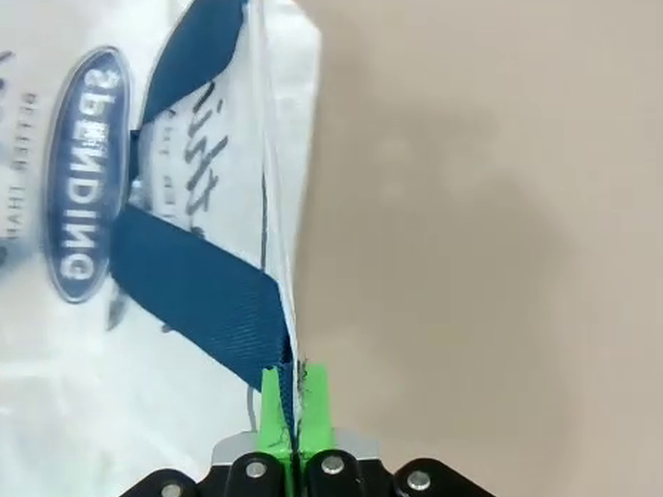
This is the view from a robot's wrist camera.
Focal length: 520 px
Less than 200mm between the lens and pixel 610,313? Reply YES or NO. NO.
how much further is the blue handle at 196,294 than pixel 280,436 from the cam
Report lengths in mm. 67mm.
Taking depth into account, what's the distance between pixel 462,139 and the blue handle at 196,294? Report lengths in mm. 243mm.
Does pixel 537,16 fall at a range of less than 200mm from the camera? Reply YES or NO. NO.
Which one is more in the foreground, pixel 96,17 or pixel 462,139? Pixel 96,17.
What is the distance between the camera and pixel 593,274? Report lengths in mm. 349mm.
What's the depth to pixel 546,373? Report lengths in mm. 367mm.
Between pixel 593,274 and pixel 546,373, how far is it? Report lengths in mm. 83mm.
